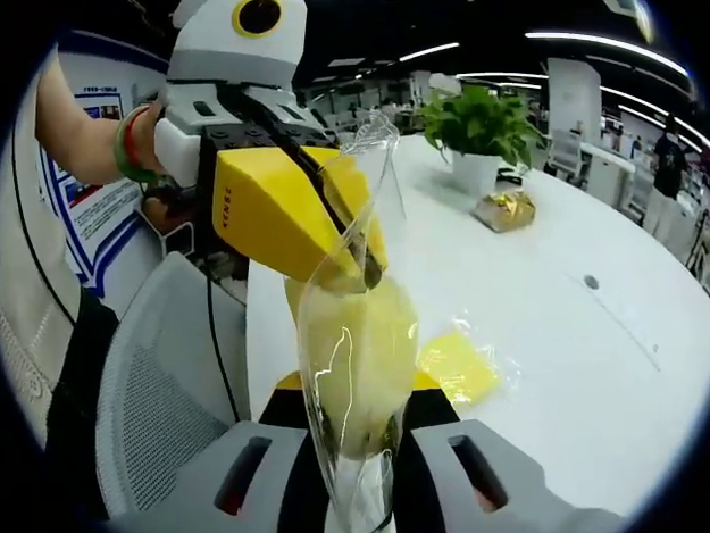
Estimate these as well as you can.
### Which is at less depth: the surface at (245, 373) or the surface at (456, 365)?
The surface at (456, 365)

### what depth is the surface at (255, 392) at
27 cm

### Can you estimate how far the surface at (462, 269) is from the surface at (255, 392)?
38 cm

